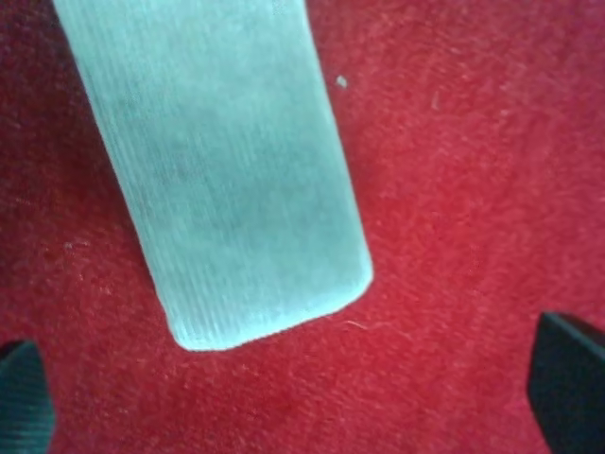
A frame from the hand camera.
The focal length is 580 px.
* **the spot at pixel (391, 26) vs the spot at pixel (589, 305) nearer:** spot at pixel (391, 26)
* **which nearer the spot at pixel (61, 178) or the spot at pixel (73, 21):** spot at pixel (73, 21)
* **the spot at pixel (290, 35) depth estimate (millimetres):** 130
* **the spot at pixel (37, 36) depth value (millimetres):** 141
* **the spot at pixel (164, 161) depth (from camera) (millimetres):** 128
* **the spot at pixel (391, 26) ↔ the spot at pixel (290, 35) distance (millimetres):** 44
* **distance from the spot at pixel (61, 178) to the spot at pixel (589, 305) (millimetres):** 170
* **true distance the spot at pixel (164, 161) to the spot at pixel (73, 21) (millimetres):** 33
